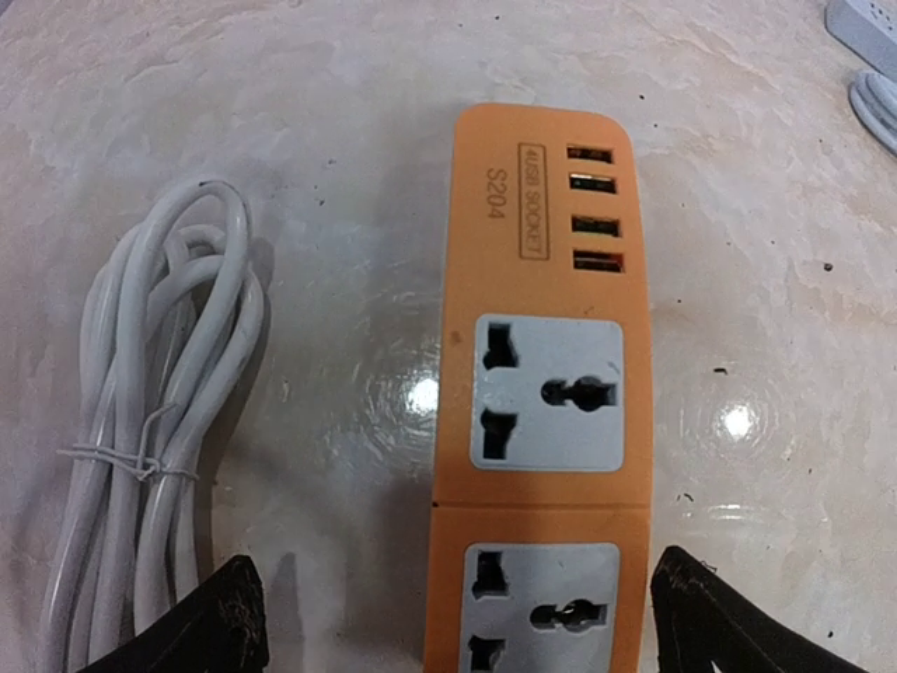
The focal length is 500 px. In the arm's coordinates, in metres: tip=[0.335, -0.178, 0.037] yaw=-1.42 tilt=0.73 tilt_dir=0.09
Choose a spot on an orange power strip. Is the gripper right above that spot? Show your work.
Orange power strip: at (540, 533)
Going straight down, the gripper lands at: (455, 581)
Error right in the picture ≈ 0.018 m
Error up in the picture ≈ 0.010 m
Picture right, in the arm's axes = (cos(yaw), sin(yaw)) = (cos(-1.42), sin(-1.42)) = (0.150, -0.989)
Picture up, in the arm's axes = (-sin(yaw), cos(yaw)) = (0.989, 0.150)
Move = error right × picture right + error up × picture up = 0.018 × (0.150, -0.989) + 0.010 × (0.989, 0.150) = (0.013, -0.016) m
Goal = tip + move = (0.335, -0.178) + (0.013, -0.016) = (0.348, -0.194) m
Length of the move = √(0.013² + (-0.016)²) = 0.021 m
Lined up (within 0.02 m)? 0.021 ≥ 0.02, so no
